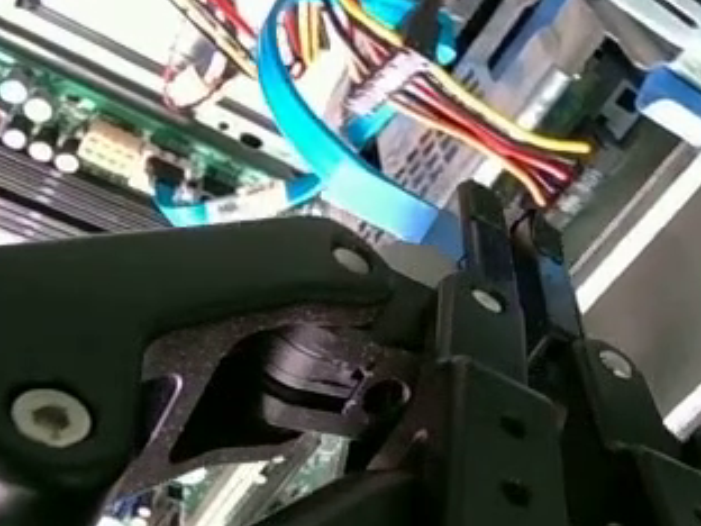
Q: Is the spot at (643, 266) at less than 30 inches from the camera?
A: Yes
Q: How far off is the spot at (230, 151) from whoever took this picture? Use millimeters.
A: I'd estimate 345 millimeters.
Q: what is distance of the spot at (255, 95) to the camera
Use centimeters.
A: About 33.7 centimeters.
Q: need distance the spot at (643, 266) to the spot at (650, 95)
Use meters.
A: It comes to 0.128 meters.
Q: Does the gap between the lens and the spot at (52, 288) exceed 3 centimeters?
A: Yes
